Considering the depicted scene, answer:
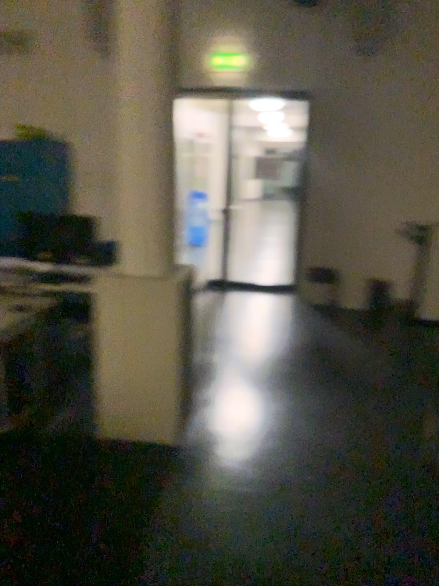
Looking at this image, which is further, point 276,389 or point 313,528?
point 276,389

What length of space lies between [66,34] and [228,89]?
0.83 metres

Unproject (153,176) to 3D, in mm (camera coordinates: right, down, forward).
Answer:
(-347, -584, 2627)

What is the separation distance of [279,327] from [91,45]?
3.16 meters

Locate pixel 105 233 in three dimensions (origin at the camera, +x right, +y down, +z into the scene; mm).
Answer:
(-599, -280, 2617)

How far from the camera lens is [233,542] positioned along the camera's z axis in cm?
209

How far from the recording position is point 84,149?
2.52 metres

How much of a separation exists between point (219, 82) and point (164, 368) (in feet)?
5.06

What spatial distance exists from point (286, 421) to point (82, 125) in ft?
6.79

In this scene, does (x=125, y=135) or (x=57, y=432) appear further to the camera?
(x=57, y=432)

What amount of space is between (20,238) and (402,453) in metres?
2.56

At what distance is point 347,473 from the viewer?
2.58 metres

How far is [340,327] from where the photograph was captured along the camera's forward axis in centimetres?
491

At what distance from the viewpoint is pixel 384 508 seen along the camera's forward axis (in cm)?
232

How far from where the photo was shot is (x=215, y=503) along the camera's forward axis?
91.3 inches

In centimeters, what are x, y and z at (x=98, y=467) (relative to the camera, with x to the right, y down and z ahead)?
(-63, 94, 258)

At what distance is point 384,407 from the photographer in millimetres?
3307

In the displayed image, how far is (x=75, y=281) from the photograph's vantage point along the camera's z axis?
3.33 metres

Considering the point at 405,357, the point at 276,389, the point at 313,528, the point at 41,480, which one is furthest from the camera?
the point at 405,357

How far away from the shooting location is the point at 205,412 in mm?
3125

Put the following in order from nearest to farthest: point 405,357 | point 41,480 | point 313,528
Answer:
point 313,528 → point 41,480 → point 405,357

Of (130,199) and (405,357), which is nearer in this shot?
(130,199)

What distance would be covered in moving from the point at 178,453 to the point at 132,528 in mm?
610
